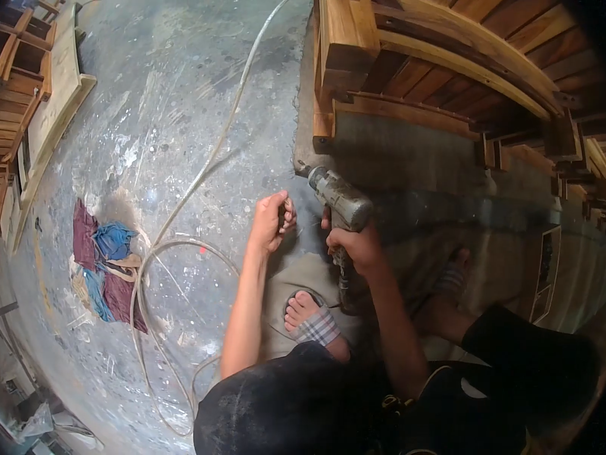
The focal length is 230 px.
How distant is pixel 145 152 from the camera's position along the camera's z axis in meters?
0.486

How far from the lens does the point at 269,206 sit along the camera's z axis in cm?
40.8

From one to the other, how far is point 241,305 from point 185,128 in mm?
435

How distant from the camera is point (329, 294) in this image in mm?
514

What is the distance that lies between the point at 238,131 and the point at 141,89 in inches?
14.35

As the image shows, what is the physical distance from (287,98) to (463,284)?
0.619 m

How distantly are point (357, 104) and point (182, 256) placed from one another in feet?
1.800

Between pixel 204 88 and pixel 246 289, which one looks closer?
pixel 246 289

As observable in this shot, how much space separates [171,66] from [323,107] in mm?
459

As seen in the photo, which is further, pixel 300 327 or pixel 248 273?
pixel 300 327

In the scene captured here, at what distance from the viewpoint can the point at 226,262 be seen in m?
0.526

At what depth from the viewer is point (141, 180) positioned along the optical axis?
498 mm

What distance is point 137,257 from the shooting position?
51.2 cm

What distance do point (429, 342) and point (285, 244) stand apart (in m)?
0.485

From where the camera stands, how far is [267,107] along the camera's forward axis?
0.485 meters

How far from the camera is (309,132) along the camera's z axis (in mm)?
490

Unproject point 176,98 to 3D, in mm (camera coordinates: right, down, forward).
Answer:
(-322, -341, 473)

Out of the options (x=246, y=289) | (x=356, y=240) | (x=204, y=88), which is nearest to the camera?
(x=356, y=240)

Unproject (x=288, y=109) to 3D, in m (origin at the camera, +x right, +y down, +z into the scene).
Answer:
(-0.030, -0.270, 0.485)

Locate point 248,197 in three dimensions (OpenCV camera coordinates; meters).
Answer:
(-0.121, -0.067, 0.508)

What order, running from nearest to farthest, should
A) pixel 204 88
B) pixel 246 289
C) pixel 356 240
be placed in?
pixel 356 240, pixel 246 289, pixel 204 88

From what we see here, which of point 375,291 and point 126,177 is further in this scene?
point 126,177

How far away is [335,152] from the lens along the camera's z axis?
0.497 m
